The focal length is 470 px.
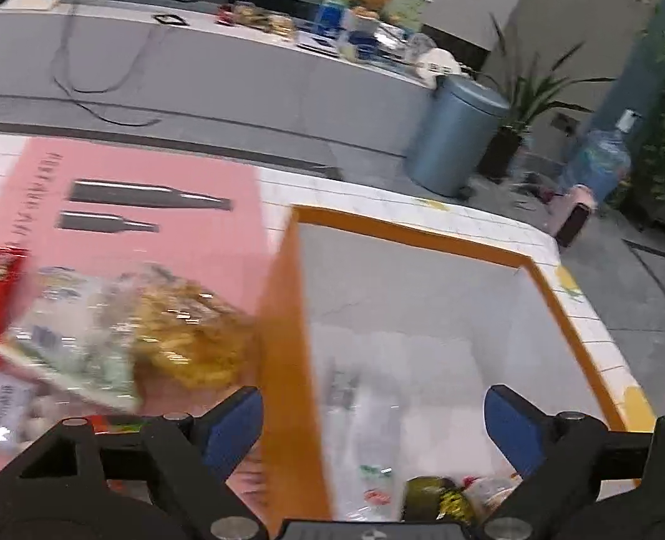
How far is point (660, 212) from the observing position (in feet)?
6.921

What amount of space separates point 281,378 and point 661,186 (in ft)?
8.547

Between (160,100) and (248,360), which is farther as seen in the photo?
(160,100)

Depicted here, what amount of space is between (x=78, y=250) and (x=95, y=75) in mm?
1177

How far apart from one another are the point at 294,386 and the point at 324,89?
138.5 centimetres

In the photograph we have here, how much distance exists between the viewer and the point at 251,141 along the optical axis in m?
1.419

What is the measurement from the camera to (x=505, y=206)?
1.722m

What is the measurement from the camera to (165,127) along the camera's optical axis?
134.7cm

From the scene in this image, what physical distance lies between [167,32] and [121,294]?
1.227 metres

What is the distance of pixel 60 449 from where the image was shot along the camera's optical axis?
7.9 cm

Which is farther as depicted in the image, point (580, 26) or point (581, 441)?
point (580, 26)

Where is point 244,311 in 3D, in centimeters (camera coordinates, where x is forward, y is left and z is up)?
(35.4, 6.8, -3.1)

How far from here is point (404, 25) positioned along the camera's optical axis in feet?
5.077

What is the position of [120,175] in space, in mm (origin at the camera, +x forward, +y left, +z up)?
(447, 223, 99)

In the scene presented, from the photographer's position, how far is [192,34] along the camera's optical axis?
1.229m

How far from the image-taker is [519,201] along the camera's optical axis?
1818mm

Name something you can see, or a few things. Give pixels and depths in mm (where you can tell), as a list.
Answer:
- yellow chips bag [189,331]: 290 mm
- orange-rimmed white box [416,235]: 336 mm
- low TV counter [184,54]: 1263 mm
- clear white snack packet [371,427]
- small clear packet [0,410]
- grey bin [453,133]: 1450 mm

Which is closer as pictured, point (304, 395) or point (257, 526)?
point (257, 526)
